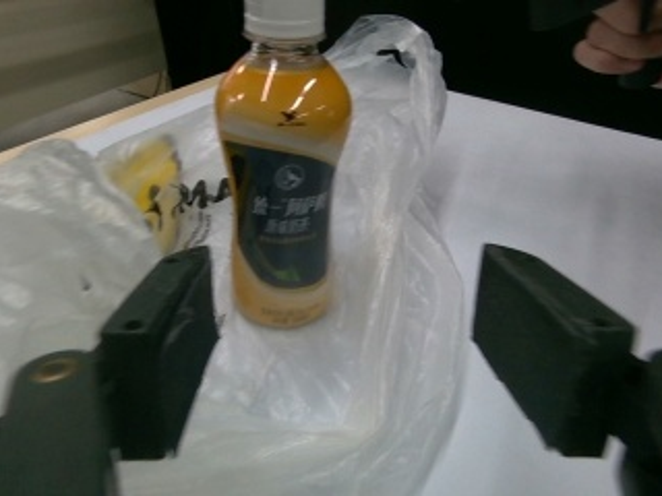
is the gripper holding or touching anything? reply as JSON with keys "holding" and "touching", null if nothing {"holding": null, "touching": null}
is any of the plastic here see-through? Yes, some of it is.
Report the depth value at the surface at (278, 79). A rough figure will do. Around 18 cm
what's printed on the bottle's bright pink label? The label isn't pink, it's dark.
